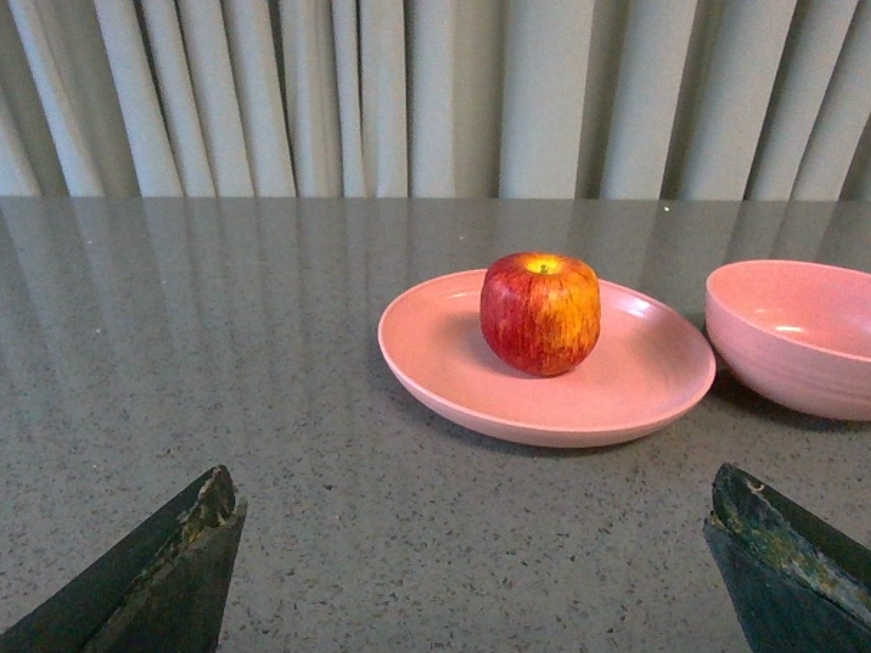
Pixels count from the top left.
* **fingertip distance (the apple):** 0.217 m.
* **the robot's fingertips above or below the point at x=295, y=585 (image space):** Above.
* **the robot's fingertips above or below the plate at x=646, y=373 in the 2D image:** Below.
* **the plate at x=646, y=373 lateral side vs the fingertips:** Right.
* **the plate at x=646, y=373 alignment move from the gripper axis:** Right: 0.132 m, down: 0.113 m.
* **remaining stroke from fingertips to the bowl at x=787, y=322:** 0.260 m.
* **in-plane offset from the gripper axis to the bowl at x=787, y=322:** Right: 0.241 m, down: 0.102 m.
